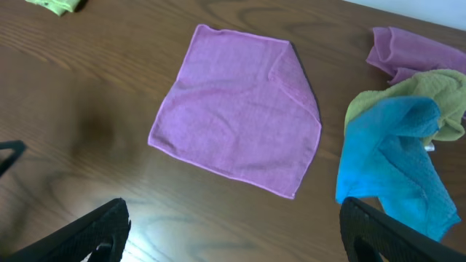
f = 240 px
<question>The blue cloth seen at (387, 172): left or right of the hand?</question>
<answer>right</answer>
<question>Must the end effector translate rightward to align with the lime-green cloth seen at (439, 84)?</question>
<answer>yes</answer>
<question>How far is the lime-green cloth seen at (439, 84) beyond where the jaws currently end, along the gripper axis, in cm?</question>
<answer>30.2 cm</answer>
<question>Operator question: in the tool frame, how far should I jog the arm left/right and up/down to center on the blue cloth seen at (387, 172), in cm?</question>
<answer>right 24.8 cm, then down 14.5 cm</answer>
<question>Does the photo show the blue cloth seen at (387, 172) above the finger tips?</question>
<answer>yes</answer>
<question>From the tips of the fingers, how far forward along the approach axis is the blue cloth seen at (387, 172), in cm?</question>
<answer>24.2 cm</answer>
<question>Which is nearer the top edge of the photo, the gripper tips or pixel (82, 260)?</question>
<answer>the gripper tips</answer>
